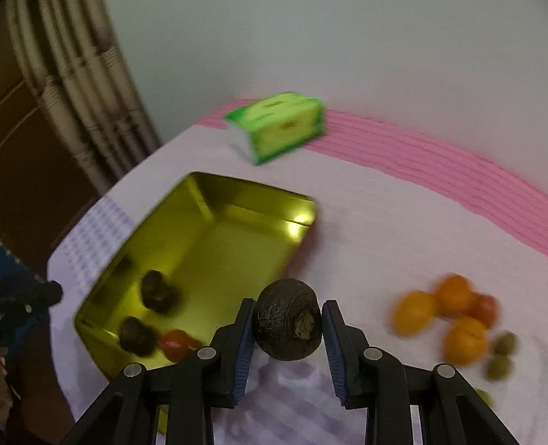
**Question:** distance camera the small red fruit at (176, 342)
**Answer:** Depth: 0.183 m.

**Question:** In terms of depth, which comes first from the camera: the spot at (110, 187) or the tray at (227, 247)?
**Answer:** The tray at (227, 247), I think.

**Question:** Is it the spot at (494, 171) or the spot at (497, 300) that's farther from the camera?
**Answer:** Looks like the spot at (494, 171).

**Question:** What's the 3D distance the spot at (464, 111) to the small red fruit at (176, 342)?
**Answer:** Approximately 0.478 m.

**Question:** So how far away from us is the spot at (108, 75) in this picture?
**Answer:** Close to 0.761 m.

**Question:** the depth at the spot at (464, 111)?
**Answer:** Approximately 0.277 m.

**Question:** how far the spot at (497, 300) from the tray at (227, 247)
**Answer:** roughly 0.295 m

